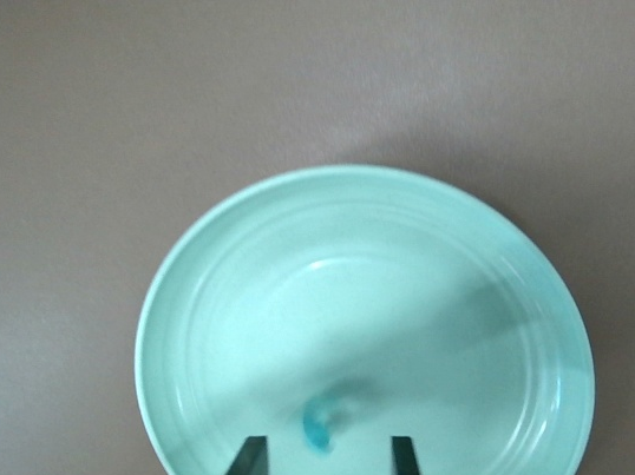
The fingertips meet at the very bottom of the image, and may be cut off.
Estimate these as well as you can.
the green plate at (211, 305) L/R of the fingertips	left
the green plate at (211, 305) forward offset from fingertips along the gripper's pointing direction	49 mm
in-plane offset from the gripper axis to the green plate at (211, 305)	left by 56 mm / up by 50 mm
